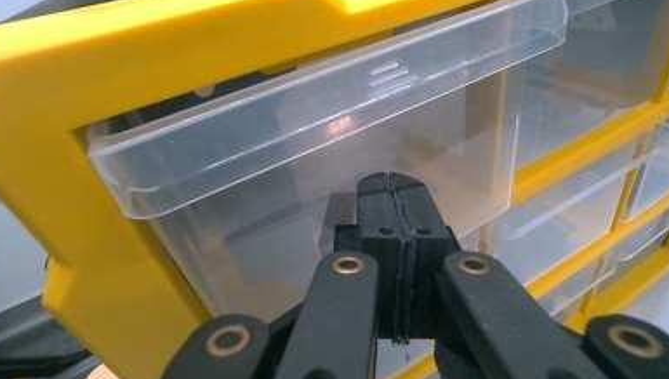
- deeper of point column 212, row 42 and point column 117, row 343: point column 117, row 343
- point column 150, row 350 distance to camera: 101 millimeters
- straight-line distance point column 437, row 28 to point column 120, row 252: 86 millimeters
